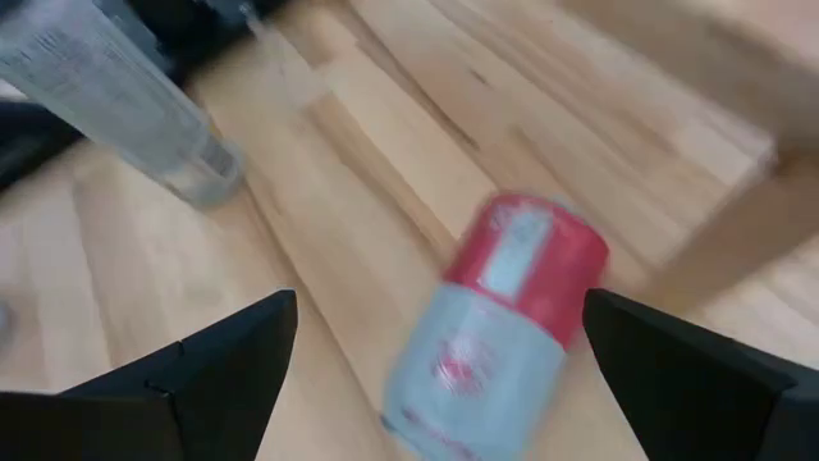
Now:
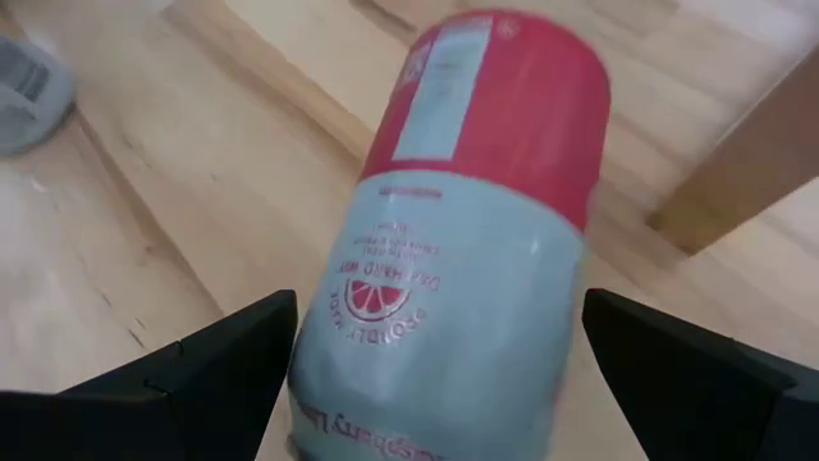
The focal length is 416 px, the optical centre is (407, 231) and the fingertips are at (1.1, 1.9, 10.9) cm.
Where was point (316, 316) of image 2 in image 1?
[414, 362]
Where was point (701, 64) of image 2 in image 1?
[681, 198]
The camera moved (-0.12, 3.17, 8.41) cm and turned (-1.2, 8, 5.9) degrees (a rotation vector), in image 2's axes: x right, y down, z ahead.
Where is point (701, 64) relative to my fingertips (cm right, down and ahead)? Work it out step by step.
Same point in image 1: (681, 198)
Lens distortion: small
With the camera's turn undone = (681, 198) rotated by (1.2, -8, -5.9) degrees = (600, 169)
Parallax in y = 169 - 64 = 105 px
Pixels from centre = 169 - 231 = -62 px
Depth = (focal length * move down - pixels from centre * move ahead) / parallax = (416 * 3.17 - (-62) * 8.41) / 105 = (1318.72 - (-521.42)) / 105 = 1840.14 / 105 = 17.5 cm
Right of the camera ~ 12.6 cm
Down from the camera ~ -7.1 cm
Offset = (right, down, depth) - fingertips = (12.6, -7.1, 17.5) - (1.1, 1.9, 10.9) = (11.5, -9.0, 6.6) cm
If I closed now, would that point be between the fingertips? no
